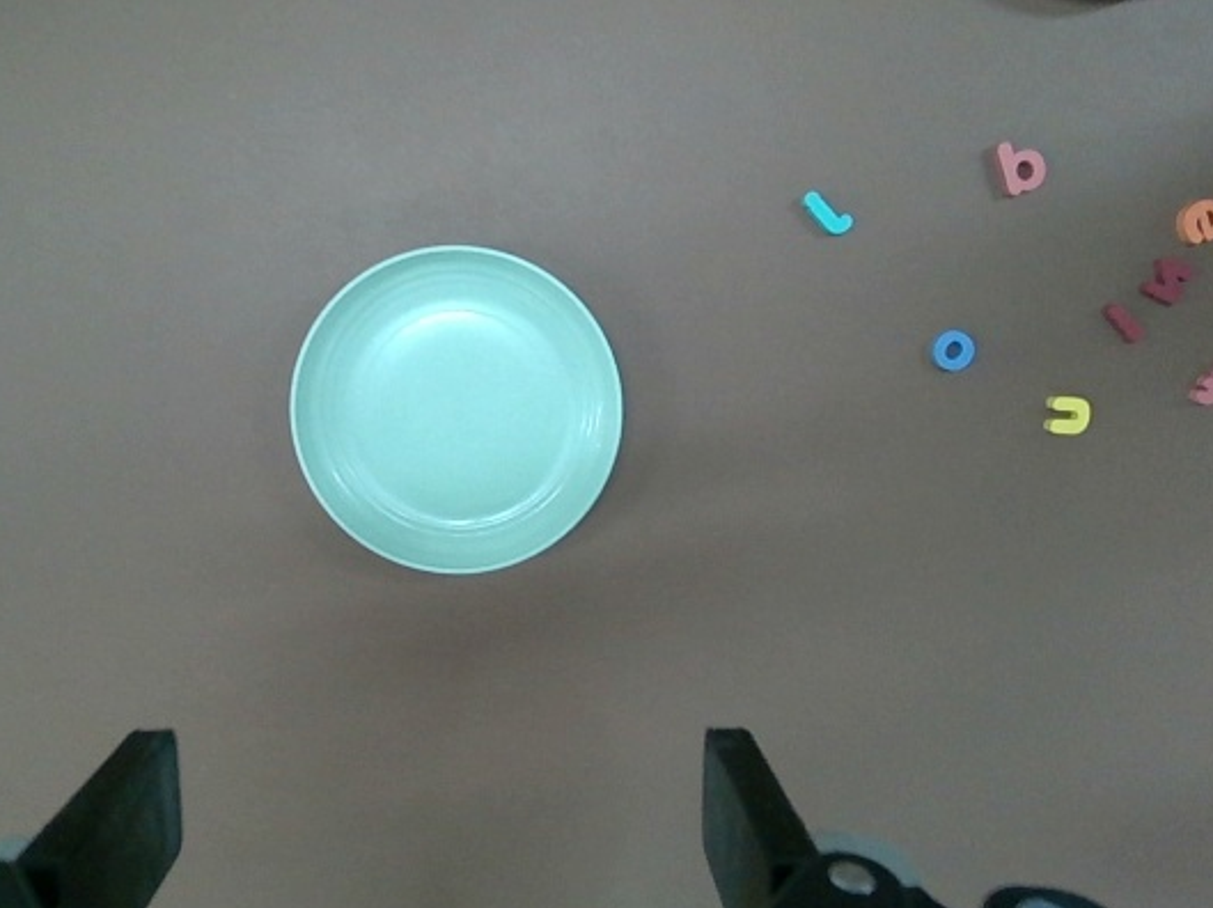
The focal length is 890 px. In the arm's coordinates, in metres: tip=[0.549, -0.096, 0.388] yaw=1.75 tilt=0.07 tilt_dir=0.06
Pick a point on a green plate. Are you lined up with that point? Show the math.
Green plate: pixel (457, 411)
Going straight down, the gripper lands at: (489, 413)
Error right in the image ≈ -0.019 m
Error up in the image ≈ 0.001 m
Image right, in the arm's axes = (cos(yaw), sin(yaw)) = (cos(1.75), sin(1.75)) = (-0.178, 0.984)
Image up, in the arm's axes = (-sin(yaw), cos(yaw)) = (-0.984, -0.178)
Move = error right × image right + error up × image up = -0.019 × (-0.178, 0.984) + 0.001 × (-0.984, -0.178) = (0.002, -0.019) m
Goal = tip + move = (0.549, -0.096) + (0.002, -0.019) = (0.551, -0.115) m
Distance to move = √(0.002² + (-0.019)²) = 0.019 m
Lined up (within 0.02 m)? 0.019 < 0.02, so yes
